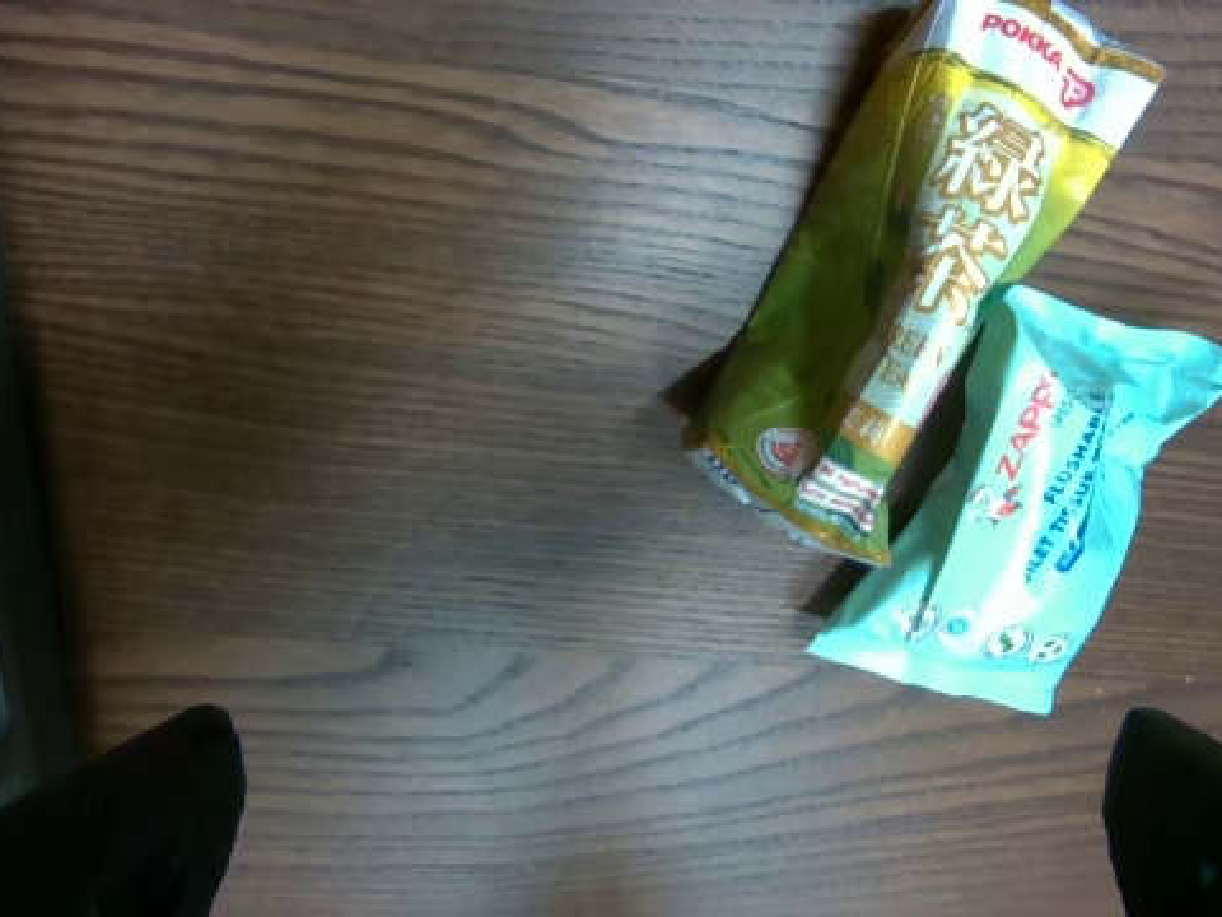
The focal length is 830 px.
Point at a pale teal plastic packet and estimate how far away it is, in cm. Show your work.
Location: (966, 622)
Opposite edges: (940, 692), (1128, 327)
Size in the image = √((1128 - 940)² + (692 - 327)²) = 411 px
Actual size ≈ 11.6 cm
Depth = focal length · actual size / size in the image = 830 · 11.6 / 411 = 23.4 cm
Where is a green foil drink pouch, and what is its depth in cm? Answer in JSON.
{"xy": [1004, 103], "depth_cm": 17.2}
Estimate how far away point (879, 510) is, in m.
0.185
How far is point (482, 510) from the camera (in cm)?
23.9
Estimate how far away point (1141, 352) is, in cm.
22.3
